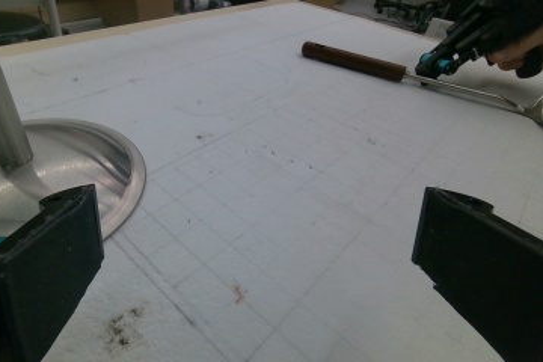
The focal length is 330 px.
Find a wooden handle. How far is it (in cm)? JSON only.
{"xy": [374, 67], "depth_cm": 40.4}
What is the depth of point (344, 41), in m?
0.525
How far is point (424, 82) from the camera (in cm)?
39.2
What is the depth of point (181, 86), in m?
0.339
